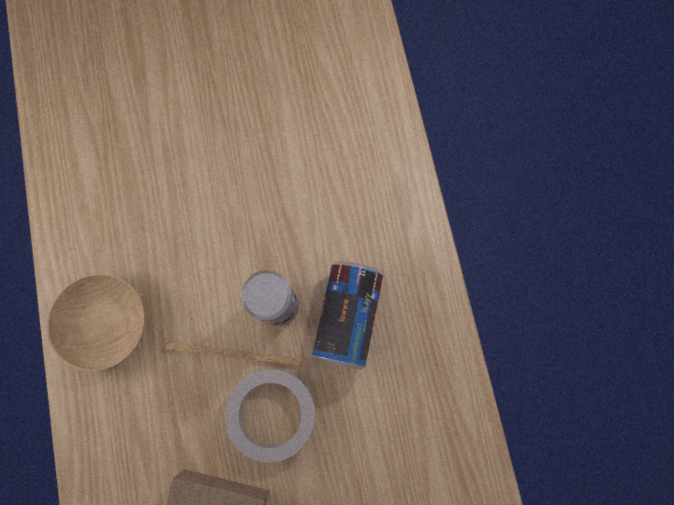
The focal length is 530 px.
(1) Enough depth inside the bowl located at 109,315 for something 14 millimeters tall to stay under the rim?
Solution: Yes
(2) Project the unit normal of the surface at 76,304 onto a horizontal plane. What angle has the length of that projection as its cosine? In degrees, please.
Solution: 59
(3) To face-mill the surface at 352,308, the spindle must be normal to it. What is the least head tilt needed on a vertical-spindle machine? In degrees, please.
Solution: 5
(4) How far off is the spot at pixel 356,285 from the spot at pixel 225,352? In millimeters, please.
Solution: 190
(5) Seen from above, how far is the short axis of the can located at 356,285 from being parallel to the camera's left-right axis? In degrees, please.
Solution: 10
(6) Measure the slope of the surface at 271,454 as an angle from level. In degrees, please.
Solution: 0
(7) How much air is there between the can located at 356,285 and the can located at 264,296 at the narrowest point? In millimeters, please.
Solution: 31
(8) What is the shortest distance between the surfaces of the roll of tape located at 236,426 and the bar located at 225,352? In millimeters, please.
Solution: 8
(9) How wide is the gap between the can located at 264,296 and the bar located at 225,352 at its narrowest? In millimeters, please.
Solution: 37
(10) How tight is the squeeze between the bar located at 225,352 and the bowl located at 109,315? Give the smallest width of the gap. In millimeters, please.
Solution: 31
